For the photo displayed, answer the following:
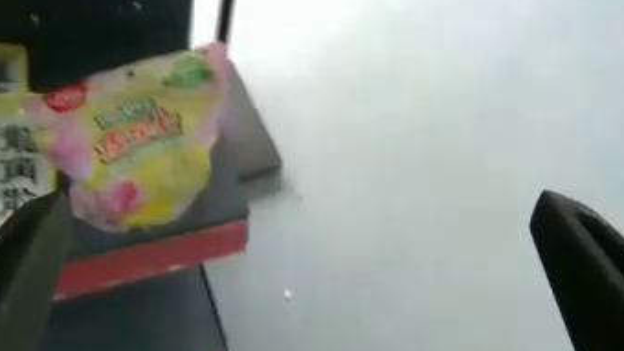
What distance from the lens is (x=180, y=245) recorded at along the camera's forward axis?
660 millimetres

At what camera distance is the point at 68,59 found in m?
0.72

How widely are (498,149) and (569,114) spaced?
247mm

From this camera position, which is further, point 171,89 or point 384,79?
point 384,79

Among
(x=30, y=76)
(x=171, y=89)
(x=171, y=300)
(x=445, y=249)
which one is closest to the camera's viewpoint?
(x=171, y=89)

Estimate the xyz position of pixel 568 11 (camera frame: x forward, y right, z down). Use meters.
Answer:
(1.778, 0.695, -0.439)

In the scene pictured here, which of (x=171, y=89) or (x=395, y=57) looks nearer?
(x=171, y=89)

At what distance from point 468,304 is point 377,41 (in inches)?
26.92

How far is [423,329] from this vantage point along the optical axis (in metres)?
1.19

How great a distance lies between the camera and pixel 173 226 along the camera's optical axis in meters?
0.65

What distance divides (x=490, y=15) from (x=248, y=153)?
0.81m

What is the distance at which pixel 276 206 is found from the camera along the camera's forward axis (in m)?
1.26

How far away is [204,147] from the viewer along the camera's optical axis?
608 mm

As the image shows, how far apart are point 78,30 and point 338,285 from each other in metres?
0.69

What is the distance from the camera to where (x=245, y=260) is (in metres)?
1.18

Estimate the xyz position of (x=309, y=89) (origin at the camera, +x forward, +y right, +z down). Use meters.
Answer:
(1.438, -0.008, -0.196)

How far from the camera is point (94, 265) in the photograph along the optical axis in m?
0.62

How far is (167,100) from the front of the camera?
0.53 meters

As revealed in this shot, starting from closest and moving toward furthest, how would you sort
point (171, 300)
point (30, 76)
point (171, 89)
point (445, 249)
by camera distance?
point (171, 89) → point (30, 76) → point (171, 300) → point (445, 249)

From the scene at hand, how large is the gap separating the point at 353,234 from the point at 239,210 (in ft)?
2.00

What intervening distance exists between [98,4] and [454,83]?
3.340 feet

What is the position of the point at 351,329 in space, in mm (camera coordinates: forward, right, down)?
(1158, 77, 301)

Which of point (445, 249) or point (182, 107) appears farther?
point (445, 249)
